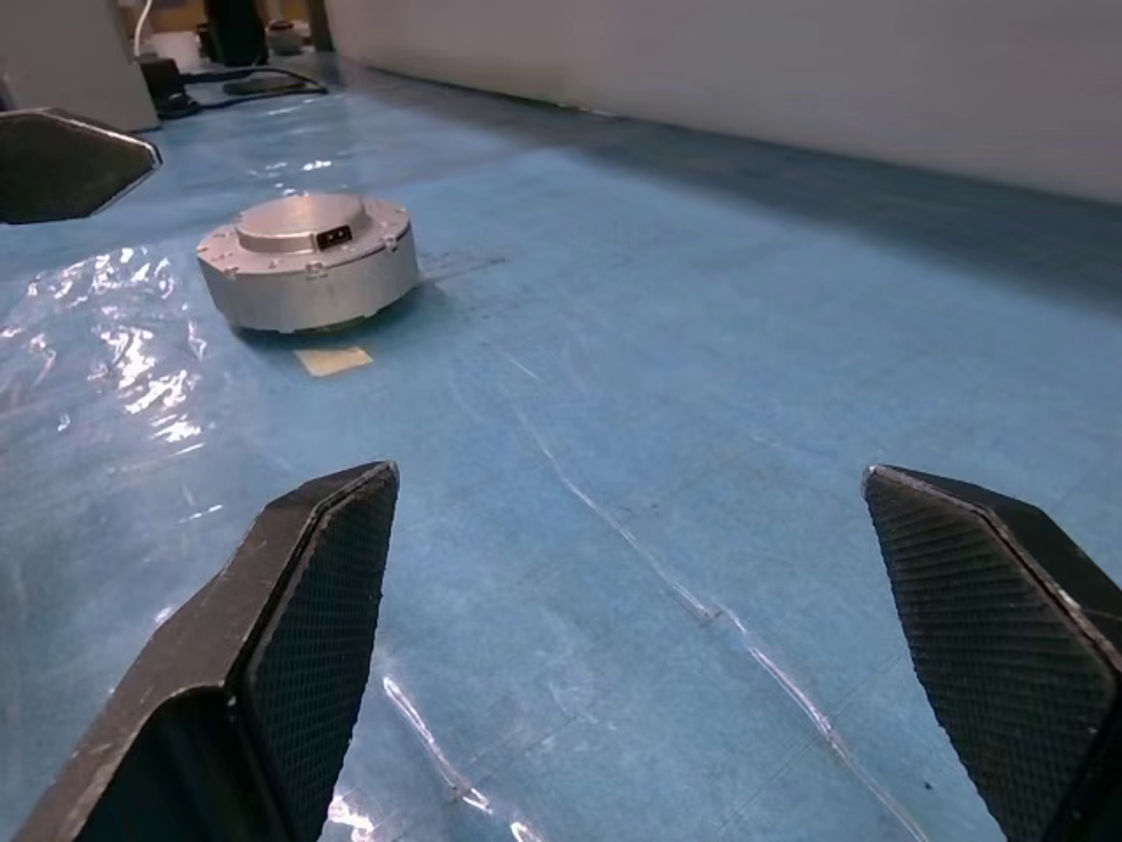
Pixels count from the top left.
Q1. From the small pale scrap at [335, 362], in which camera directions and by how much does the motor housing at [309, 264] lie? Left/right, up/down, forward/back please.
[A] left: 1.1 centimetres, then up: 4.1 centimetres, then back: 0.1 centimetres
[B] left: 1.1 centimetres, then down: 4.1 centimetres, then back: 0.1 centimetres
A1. A

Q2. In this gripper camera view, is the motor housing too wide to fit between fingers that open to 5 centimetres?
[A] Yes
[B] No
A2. A

